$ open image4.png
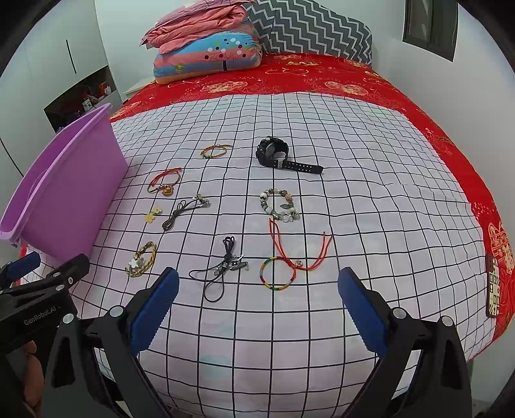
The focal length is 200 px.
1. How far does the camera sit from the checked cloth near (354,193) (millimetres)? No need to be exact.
Approximately 334 mm.
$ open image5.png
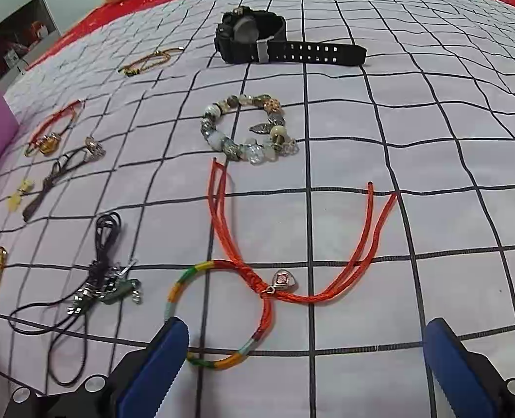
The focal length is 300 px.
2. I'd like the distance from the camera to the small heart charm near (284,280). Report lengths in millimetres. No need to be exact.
Approximately 124 mm.
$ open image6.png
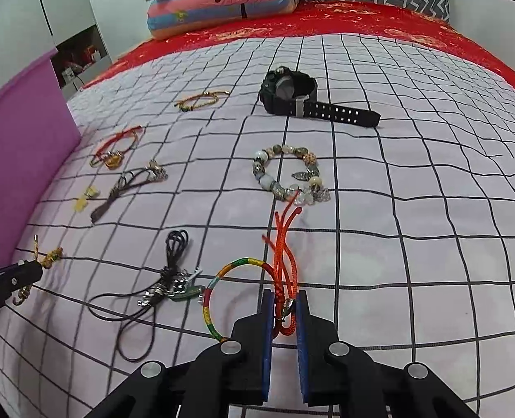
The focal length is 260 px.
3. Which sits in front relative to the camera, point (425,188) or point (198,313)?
Point (198,313).
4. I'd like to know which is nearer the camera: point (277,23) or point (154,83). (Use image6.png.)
Point (154,83).
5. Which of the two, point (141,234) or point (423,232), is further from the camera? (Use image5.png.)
Point (141,234).
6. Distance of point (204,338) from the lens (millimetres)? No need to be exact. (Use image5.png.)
Approximately 117 mm.
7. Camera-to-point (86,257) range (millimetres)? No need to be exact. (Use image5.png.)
Approximately 157 mm.
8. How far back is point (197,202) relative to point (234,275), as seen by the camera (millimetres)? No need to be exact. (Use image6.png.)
Approximately 48 mm.
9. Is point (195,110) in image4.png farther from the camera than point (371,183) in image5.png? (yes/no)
Yes.
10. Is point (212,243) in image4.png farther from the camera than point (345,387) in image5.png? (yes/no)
Yes.
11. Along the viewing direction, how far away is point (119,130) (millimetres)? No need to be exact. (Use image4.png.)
Approximately 594 mm.
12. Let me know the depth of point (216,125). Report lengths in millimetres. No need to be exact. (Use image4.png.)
Approximately 504 mm.
